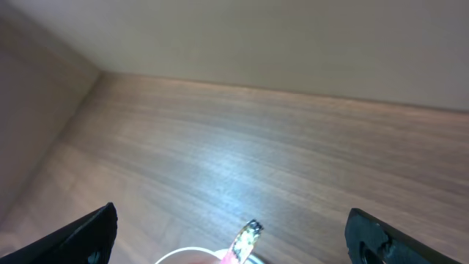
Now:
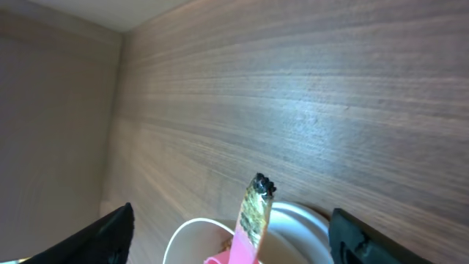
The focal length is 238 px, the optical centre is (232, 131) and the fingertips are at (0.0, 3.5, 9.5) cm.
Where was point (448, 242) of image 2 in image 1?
out of view
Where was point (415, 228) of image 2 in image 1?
out of view
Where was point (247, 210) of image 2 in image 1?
[241, 240]
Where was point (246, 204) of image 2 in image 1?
[240, 236]
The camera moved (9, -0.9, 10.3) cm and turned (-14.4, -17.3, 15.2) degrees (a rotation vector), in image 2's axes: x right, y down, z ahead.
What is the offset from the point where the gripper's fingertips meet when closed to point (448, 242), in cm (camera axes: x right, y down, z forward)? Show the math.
Same point in image 1: out of view, so can't triangulate
Depth ~ 15.3 cm
Right of the camera ~ 14.1 cm
Down from the camera ~ 7.2 cm
Offset = (right, down, depth) - fingertips = (14.1, 7.2, 15.3) - (0.0, 3.5, 9.5) = (14.1, 3.7, 5.8) cm
If I closed now, would that point be between the fingertips? no
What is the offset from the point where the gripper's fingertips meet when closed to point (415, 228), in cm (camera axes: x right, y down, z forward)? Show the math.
Same point in image 1: out of view, so can't triangulate
Depth ~ 16.7 cm
Right of the camera ~ 13.0 cm
Down from the camera ~ 6.9 cm
Offset = (right, down, depth) - fingertips = (13.0, 6.9, 16.7) - (0.0, 3.5, 9.5) = (13.0, 3.4, 7.2) cm
If I closed now, would that point be between the fingertips? no
